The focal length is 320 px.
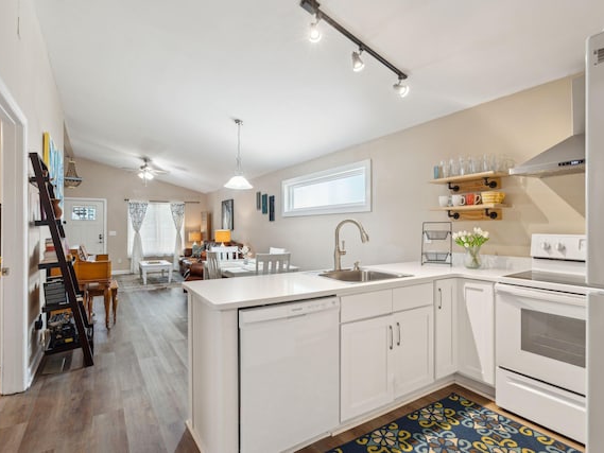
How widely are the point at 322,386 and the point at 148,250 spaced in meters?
8.27

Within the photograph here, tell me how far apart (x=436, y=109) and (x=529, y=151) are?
889mm

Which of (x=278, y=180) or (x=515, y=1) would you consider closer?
(x=515, y=1)

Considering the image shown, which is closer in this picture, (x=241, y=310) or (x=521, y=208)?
(x=241, y=310)

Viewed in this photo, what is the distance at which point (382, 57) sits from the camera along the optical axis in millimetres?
2427

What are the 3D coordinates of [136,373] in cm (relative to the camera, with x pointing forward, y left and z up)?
(265, 141, -126)

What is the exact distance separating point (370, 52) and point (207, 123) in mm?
2740

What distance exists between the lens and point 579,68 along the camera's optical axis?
2211 millimetres

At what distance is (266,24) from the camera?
235 cm

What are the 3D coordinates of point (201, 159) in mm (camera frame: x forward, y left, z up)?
(6211, 2005, 1327)

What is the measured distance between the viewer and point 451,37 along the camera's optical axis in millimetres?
2138

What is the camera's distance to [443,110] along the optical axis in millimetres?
3052

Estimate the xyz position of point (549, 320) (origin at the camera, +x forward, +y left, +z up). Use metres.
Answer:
(1.94, -1.49, -0.57)

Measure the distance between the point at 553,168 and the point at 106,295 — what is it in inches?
180

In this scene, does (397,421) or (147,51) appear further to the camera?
(147,51)

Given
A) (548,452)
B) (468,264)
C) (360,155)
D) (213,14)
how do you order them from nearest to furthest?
(548,452) < (213,14) < (468,264) < (360,155)

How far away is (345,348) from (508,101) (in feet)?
7.89

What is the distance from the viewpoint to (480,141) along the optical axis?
2.86 metres

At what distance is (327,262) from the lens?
4.64m

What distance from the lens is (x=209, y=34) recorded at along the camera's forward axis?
8.43 feet

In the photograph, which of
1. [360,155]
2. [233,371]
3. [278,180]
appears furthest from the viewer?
[278,180]

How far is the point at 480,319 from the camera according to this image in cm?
231

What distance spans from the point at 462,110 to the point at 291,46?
1685mm
